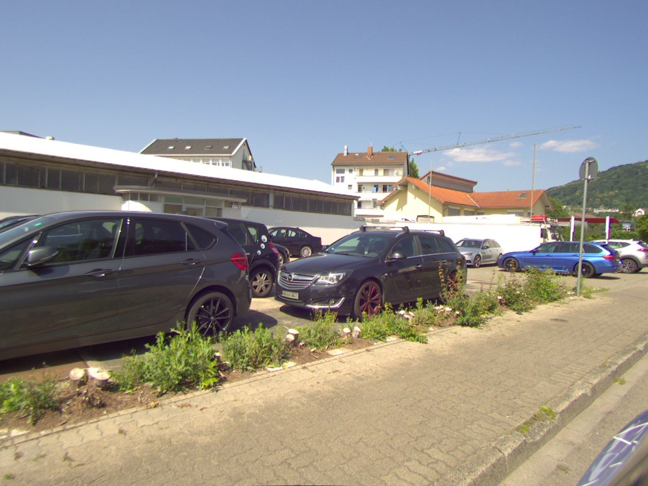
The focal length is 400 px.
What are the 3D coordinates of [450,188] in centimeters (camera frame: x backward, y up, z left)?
(-5384, 691, -1660)

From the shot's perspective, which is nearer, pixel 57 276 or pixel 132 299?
pixel 57 276

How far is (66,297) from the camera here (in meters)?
3.80

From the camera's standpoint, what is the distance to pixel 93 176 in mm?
15676

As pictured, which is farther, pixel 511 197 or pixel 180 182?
pixel 511 197

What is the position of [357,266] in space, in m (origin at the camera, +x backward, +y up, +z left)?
(-6.53, -0.37, -0.53)

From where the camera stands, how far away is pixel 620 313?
792 centimetres

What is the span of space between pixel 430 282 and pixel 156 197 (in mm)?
10458

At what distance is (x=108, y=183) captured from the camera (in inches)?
633

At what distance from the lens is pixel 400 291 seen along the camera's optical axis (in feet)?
23.7

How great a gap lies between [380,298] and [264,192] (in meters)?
15.5

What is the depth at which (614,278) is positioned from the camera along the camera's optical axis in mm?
15964

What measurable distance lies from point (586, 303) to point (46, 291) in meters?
9.65

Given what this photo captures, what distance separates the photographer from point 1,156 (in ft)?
44.6

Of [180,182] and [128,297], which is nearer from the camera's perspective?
[128,297]

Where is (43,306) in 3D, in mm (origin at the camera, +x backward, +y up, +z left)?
(-3640, -574, 2623)

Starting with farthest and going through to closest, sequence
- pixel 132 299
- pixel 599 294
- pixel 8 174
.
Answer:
pixel 8 174, pixel 599 294, pixel 132 299

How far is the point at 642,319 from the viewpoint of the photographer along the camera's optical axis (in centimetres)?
735

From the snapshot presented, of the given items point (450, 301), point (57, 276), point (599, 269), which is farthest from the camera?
point (599, 269)

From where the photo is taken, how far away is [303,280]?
6.43m

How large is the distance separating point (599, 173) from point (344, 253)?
6.63 m

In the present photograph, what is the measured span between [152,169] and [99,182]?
6.89 ft

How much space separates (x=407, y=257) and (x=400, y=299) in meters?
0.75
